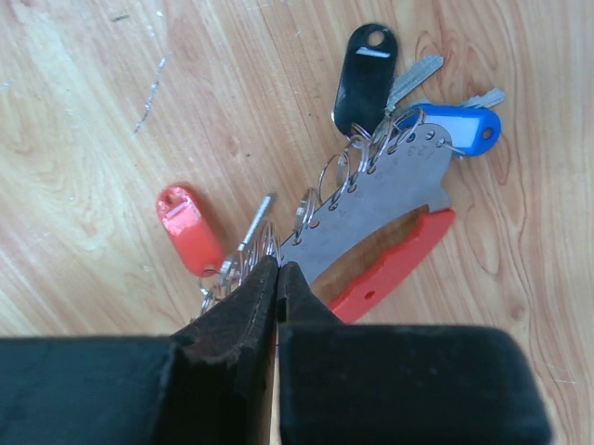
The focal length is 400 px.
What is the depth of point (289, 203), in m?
0.202
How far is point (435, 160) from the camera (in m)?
0.178
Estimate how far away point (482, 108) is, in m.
0.172
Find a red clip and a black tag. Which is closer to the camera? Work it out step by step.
Red clip: at (196, 243), depth ≈ 20.6 cm
Black tag: at (371, 53), depth ≈ 16.9 cm
Comparison: 16.9 < 20.6
Closer: black tag
